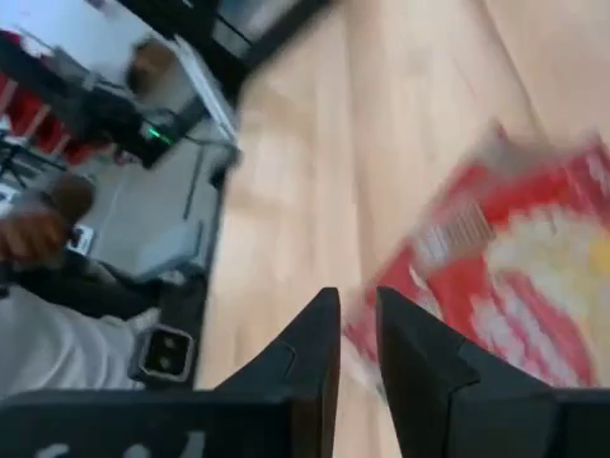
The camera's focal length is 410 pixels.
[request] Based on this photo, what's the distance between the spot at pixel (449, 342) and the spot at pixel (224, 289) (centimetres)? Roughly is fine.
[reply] 35
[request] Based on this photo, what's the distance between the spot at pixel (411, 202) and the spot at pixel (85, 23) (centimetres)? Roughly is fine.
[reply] 488
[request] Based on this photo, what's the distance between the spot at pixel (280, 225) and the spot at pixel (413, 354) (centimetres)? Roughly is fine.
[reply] 31
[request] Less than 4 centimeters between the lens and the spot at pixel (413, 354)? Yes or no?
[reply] no
